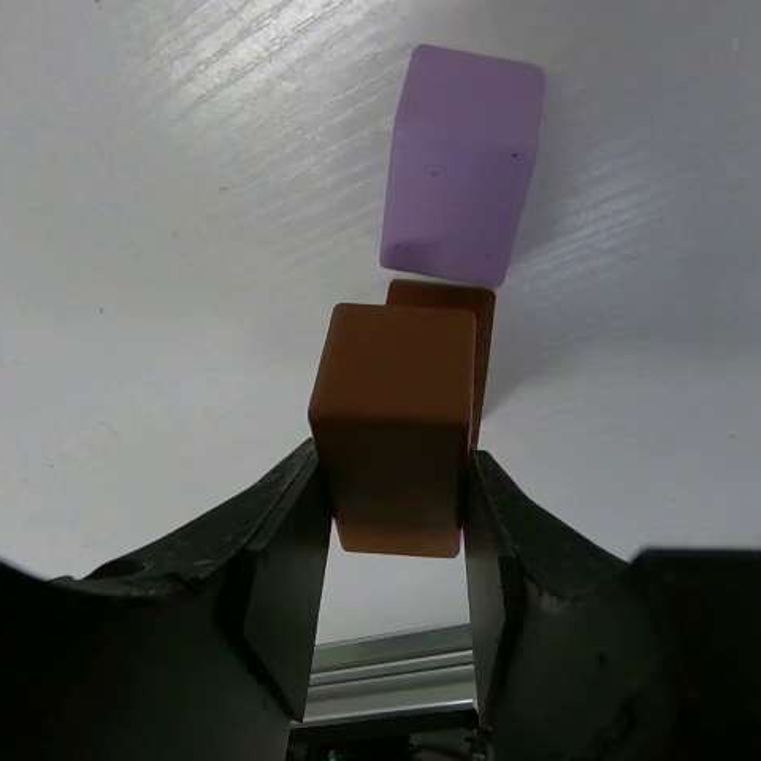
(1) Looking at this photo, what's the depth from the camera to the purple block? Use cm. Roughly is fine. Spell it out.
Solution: thirteen centimetres
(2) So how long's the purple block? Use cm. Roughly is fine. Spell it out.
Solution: five centimetres
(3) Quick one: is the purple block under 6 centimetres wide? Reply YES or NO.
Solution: YES
